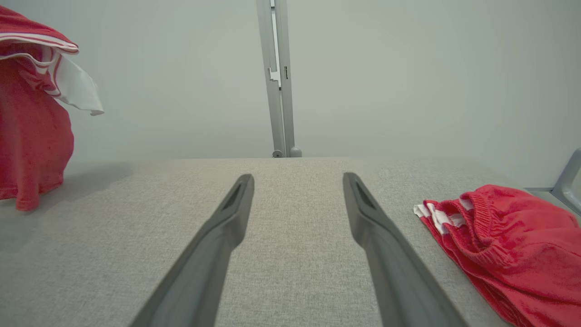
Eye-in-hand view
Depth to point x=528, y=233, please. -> 7.4 inches
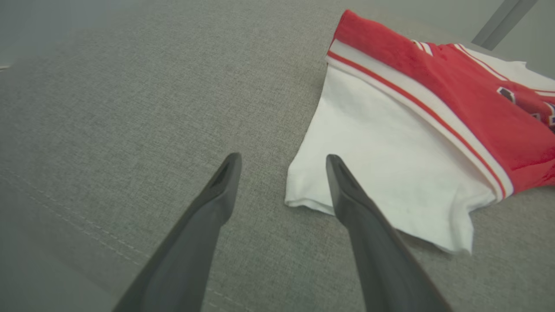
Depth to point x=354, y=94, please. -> 6.5 inches
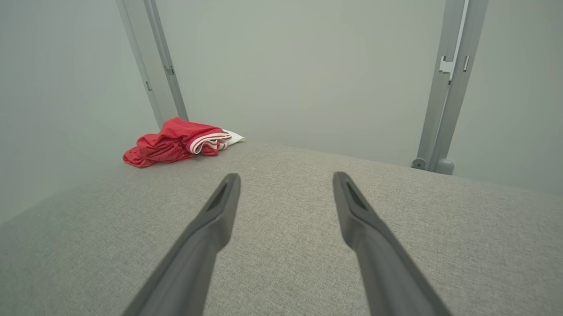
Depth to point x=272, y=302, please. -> 7.8 inches
